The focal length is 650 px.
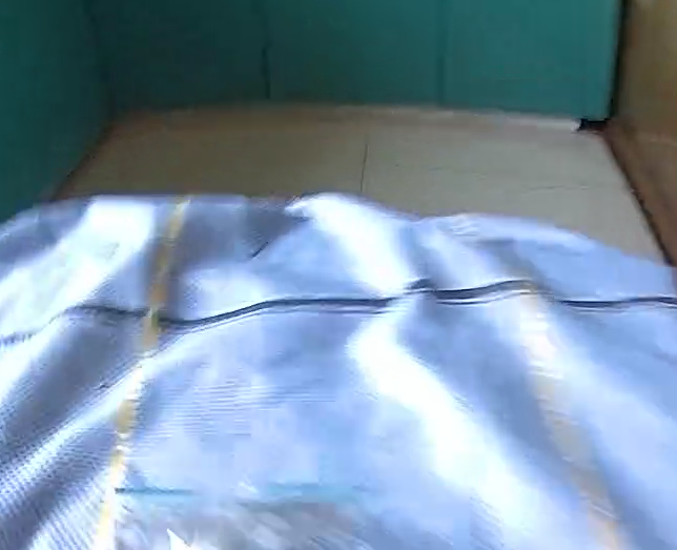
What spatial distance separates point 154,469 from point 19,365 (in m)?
0.079

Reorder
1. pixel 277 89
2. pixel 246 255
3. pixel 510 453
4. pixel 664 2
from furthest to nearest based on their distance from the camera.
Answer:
pixel 277 89
pixel 664 2
pixel 246 255
pixel 510 453

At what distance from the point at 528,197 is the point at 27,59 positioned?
1.083 metres

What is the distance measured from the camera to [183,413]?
0.219 meters

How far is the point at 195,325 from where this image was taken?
25.4 cm

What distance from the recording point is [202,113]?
166.2cm

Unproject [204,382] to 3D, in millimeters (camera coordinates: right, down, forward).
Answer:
(-49, 38, 230)

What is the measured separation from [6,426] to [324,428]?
0.116 meters

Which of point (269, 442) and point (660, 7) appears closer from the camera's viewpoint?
point (269, 442)

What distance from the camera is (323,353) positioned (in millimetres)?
239

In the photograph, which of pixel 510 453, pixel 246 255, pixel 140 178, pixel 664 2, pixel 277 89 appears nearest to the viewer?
pixel 510 453

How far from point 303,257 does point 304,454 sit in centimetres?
10.9

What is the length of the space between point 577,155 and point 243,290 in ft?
4.558

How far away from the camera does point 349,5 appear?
145.6 centimetres

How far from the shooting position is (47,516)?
0.610ft

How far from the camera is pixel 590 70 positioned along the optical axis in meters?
1.480

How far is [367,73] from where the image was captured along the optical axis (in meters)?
1.560

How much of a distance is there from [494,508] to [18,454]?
163mm

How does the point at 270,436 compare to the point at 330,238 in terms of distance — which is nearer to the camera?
the point at 270,436

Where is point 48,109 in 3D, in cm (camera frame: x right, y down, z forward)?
(-63.0, -40.1, 133.2)

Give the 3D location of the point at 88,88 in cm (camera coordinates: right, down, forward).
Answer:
(-60.2, -49.4, 150.4)

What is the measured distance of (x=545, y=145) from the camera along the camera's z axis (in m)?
1.509

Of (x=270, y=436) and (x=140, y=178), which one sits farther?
(x=140, y=178)
